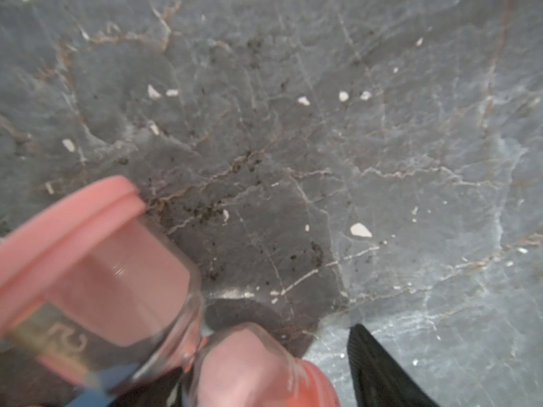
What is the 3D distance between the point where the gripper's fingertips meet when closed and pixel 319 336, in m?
0.02

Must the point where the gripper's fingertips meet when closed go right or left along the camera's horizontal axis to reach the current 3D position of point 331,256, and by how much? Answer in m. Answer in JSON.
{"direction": "right", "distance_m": 0.020}

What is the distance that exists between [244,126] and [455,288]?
0.11 m

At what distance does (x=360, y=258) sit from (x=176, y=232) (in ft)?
0.23

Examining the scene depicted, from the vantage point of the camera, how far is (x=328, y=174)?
8.1 centimetres

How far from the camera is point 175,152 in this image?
76 mm

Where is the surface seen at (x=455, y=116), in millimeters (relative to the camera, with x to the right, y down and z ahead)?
(65, -29, 78)

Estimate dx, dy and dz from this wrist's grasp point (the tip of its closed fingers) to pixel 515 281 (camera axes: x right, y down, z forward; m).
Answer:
(0.106, -0.018, 0.004)

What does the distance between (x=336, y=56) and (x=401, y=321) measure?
104 mm

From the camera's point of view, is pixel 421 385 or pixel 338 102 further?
pixel 421 385

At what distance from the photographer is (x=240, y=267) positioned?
0.291 feet

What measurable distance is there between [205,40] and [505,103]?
10.3cm

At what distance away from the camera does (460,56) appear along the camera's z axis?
73 millimetres

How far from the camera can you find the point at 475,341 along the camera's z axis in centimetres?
10.7

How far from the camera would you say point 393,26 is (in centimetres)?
7.0

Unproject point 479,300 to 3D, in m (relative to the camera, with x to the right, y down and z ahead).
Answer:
(0.094, 0.041, 0.100)

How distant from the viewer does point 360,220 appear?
0.09 m

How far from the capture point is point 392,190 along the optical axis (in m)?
0.08

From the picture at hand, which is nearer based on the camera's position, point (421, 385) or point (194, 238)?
point (194, 238)

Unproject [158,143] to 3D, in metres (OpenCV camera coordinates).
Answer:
(-0.037, -0.018, 0.075)

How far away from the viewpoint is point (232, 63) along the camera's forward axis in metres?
0.07

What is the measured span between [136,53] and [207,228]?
0.06 m

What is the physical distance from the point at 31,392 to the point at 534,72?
0.22 metres

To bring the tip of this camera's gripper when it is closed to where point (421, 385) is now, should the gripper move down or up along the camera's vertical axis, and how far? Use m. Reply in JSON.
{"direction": "down", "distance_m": 0.035}

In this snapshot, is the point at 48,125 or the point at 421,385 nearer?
the point at 48,125
